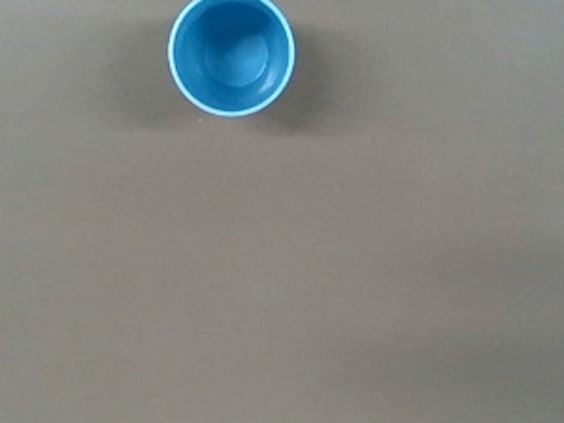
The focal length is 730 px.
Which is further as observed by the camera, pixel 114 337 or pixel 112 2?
pixel 114 337

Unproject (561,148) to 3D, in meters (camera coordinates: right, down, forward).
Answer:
(0.217, -0.049, 0.581)

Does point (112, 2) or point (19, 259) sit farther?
point (19, 259)

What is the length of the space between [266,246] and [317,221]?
4.6 centimetres

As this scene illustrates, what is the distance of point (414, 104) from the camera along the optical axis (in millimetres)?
572

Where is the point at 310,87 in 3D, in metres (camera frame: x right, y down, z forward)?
(0.021, -0.095, 0.568)

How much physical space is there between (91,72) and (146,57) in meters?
0.044

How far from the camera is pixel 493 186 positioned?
58.6 cm

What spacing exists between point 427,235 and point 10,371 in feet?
1.206

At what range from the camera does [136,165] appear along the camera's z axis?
0.576 m

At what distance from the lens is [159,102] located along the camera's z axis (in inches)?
22.33

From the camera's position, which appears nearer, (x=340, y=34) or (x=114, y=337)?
(x=340, y=34)

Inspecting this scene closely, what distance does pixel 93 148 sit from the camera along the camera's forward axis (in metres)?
0.573

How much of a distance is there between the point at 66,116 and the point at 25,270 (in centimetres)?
13.3

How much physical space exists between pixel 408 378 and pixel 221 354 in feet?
0.520

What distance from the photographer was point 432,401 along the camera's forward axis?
622mm

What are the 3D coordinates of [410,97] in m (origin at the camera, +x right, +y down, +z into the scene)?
(0.098, -0.088, 0.570)

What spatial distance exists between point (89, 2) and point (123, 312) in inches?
9.75

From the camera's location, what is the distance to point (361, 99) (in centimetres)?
57.0

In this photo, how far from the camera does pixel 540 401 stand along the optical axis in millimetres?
624

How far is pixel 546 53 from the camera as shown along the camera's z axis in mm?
566
